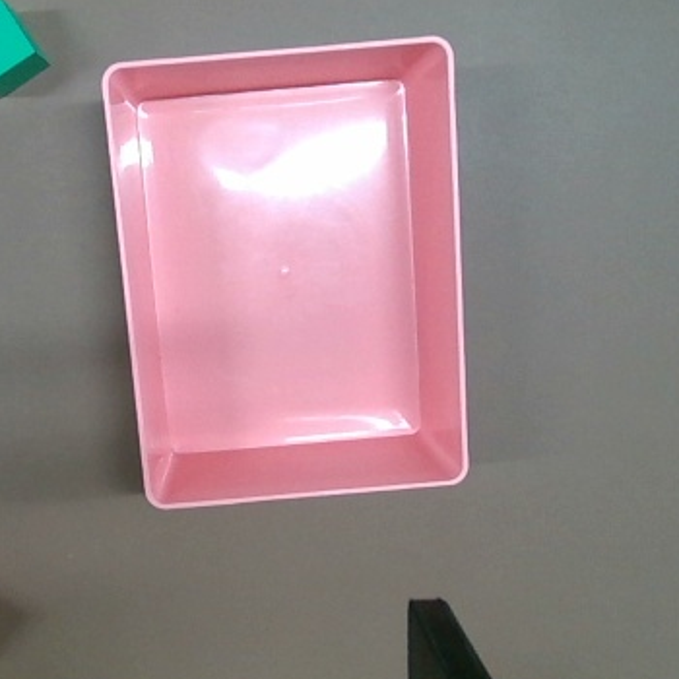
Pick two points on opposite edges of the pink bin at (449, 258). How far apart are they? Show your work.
Physical span: about 32.4 cm
Edge pixels: (275, 50), (313, 495)
Apparent span = sqrt((313 - 275)^2 + (495 - 50)^2) = 447 px
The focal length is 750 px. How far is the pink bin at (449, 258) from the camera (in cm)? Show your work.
Distance = focal length * physical span / apparent span = 750 * 32.4 / 447 = 54.4 cm
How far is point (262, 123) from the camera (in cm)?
60.9
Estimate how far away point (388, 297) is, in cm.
63.3
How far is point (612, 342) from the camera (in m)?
0.642
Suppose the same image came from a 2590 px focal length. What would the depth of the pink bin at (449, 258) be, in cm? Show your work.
Distance = focal length * physical span / apparent span = 2590 * 32.4 / 447 = 187.7 cm
